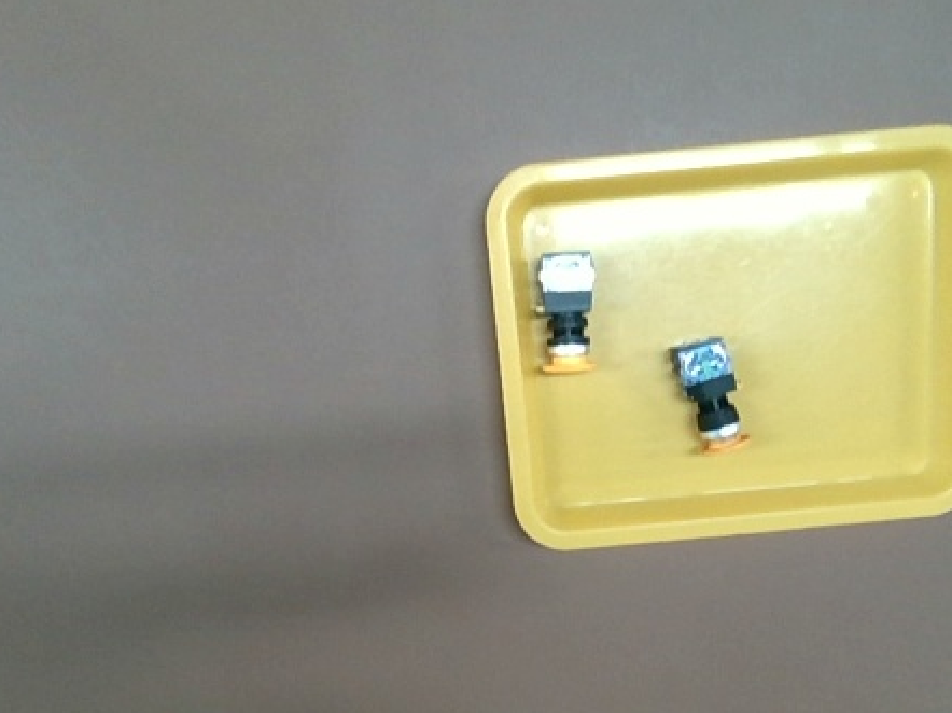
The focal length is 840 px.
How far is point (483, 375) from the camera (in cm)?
59.8
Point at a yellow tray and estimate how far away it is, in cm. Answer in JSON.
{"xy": [823, 253], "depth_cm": 57.8}
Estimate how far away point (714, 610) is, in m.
0.64
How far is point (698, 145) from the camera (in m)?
0.56
